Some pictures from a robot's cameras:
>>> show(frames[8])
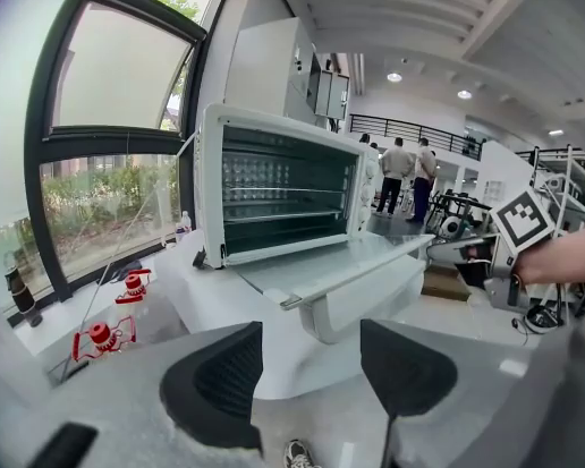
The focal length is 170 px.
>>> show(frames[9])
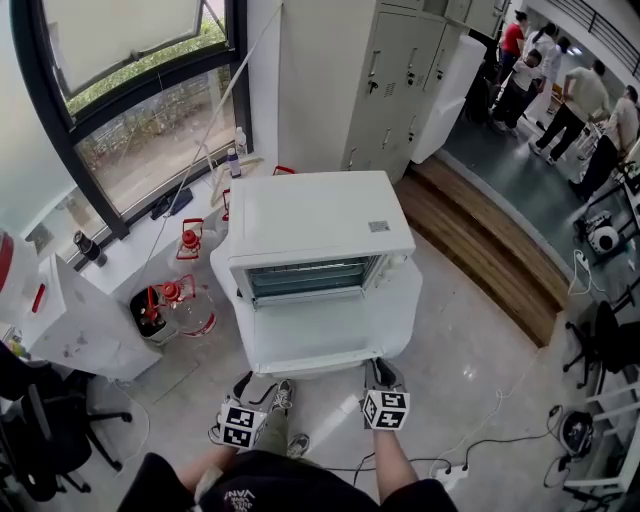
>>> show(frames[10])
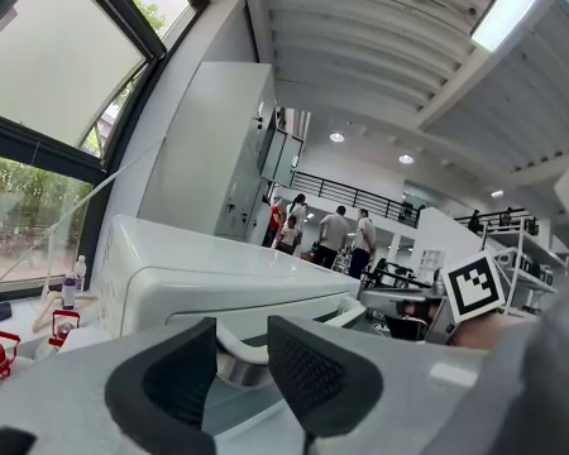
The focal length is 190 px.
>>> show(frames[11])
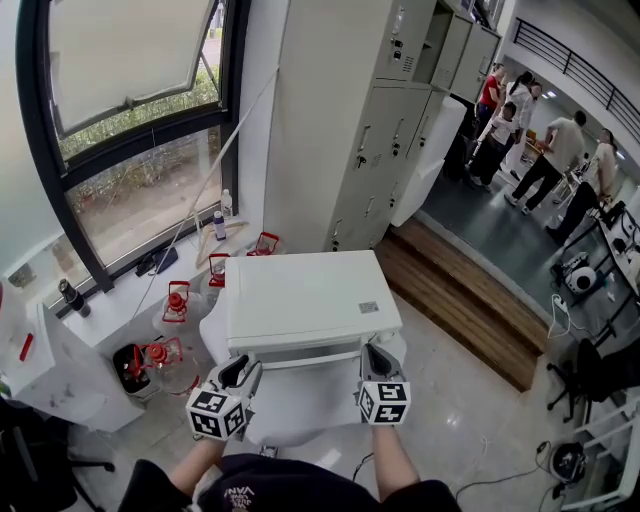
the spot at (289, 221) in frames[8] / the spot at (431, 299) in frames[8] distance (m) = 1.68
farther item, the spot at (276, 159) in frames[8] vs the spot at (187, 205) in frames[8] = spot at (187, 205) in frames[8]
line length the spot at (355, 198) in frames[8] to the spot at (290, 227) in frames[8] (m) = 0.18
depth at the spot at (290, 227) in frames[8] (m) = 0.44
